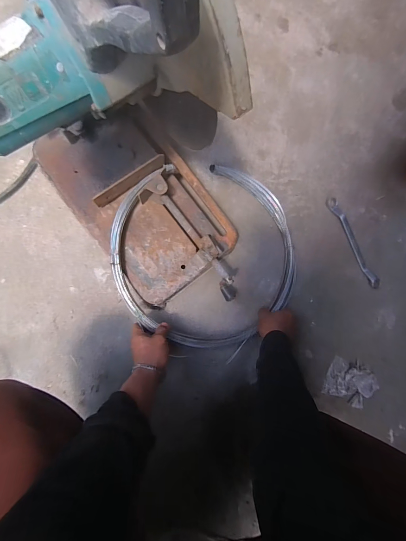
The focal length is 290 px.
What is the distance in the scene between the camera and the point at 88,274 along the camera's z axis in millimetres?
658

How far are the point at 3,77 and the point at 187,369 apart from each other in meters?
0.583

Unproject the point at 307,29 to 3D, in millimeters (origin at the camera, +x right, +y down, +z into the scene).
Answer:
(289, -663, 785)

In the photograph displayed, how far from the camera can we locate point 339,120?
0.766 meters

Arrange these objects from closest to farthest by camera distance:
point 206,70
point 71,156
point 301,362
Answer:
point 206,70
point 71,156
point 301,362

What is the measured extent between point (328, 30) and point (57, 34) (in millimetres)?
820

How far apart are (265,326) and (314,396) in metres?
0.246

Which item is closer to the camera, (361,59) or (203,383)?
(203,383)

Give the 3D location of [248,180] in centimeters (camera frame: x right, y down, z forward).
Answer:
(11.0, -21.6, 68.8)

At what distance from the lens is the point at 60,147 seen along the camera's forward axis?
605 millimetres

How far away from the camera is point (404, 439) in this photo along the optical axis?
0.677m

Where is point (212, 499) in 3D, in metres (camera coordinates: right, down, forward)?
(0.020, 0.486, 0.606)

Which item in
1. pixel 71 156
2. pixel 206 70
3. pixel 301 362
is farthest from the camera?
pixel 301 362

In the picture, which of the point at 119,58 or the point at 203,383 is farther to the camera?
the point at 203,383

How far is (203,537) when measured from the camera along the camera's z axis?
590 millimetres

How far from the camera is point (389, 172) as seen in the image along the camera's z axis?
2.531 feet

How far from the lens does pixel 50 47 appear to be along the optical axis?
293 mm

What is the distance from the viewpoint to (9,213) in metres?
0.647

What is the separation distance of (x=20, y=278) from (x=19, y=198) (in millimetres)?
183

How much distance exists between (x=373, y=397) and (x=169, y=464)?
1.622ft

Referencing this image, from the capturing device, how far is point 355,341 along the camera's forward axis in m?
0.702

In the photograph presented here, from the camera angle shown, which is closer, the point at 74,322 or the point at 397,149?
the point at 74,322

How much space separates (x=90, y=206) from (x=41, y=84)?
31.5cm
